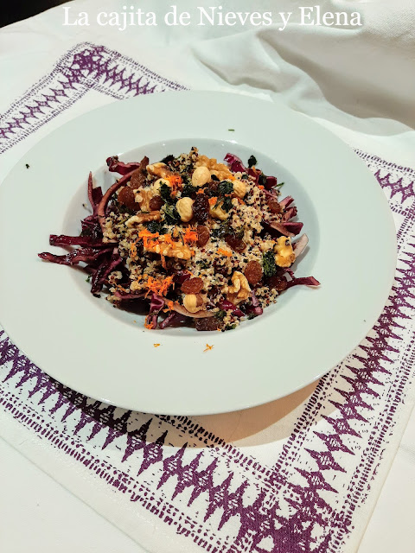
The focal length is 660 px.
**What is the longest dimension of the quinoa salad near (187, 240), in m? A rough figure will do. Reply in plain English.**
Probably 0.18 m.

**Measure the shredded red cabbage near (74, 256) for me, longest side. Answer in m. A rough figure will do. Reply in plain English.**
I'd say 0.05 m.

